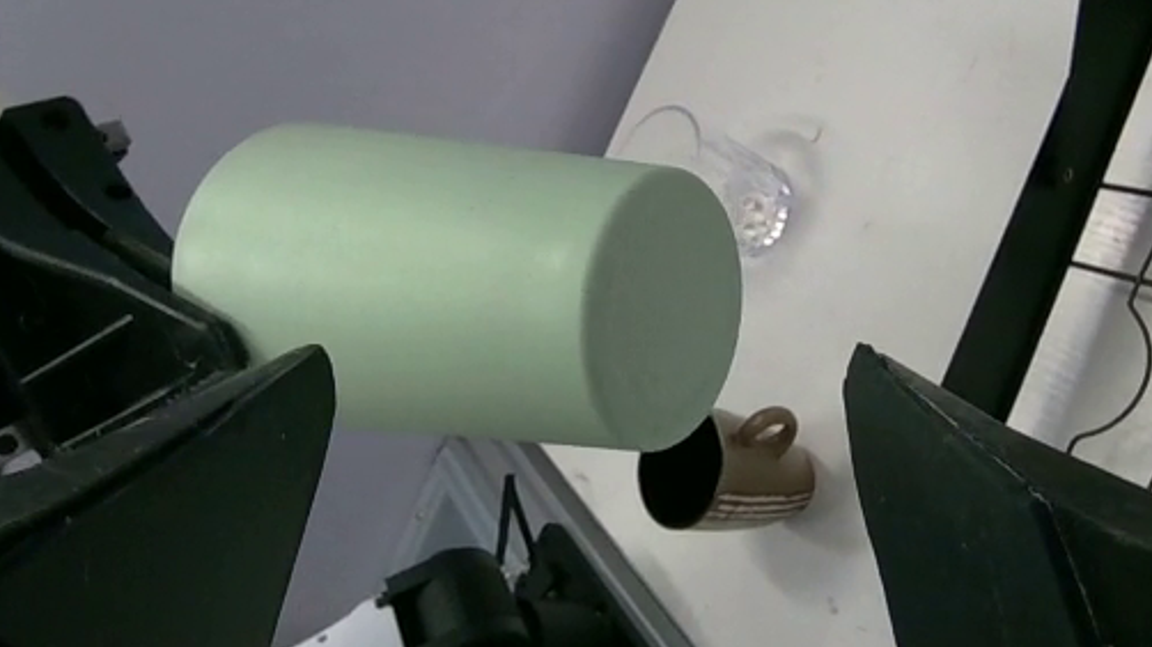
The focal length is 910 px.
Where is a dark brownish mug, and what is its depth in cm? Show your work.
Position in the image: (740, 473)
Edge pixels: (638, 478), (810, 463)
Span in pixels = √((810 − 638)² + (478 − 463)²) = 173 px
Physical span ≈ 9.5 cm
Depth = focal length × physical span ÷ span in pixels = 910 × 9.5 ÷ 173 = 50.0 cm
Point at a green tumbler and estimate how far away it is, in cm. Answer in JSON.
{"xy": [489, 290], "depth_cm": 18.8}
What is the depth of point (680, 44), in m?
0.727
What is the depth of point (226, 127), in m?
0.655
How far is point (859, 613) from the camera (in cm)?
46.7
